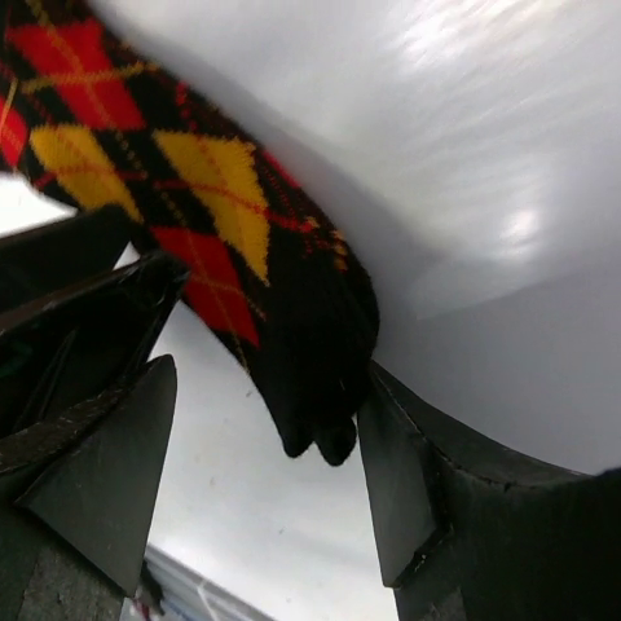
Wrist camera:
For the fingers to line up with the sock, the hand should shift 3.7 inches left.
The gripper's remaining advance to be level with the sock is 4.1 inches.
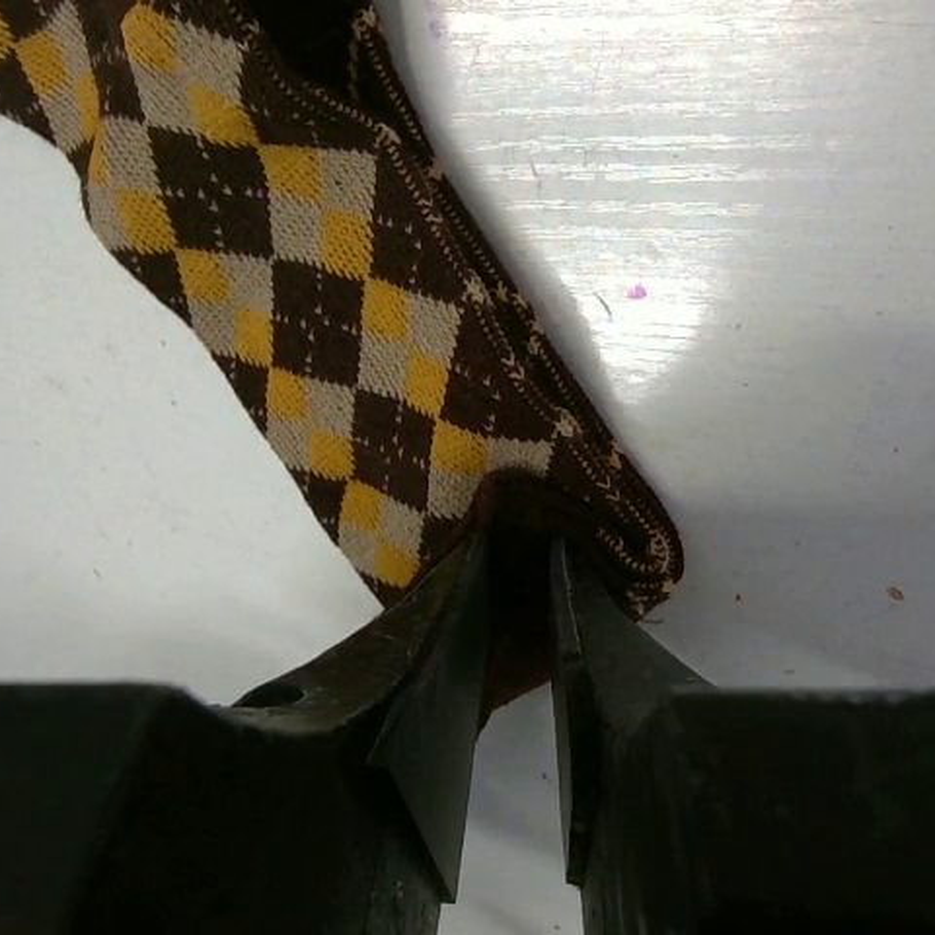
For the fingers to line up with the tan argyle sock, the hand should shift 1.8 inches left.
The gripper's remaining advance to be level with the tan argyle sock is 1.9 inches.
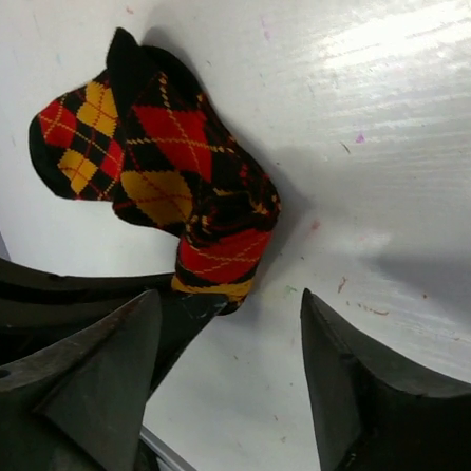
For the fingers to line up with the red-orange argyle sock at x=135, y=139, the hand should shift 1.9 inches left.
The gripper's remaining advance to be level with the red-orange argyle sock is 3.5 inches.
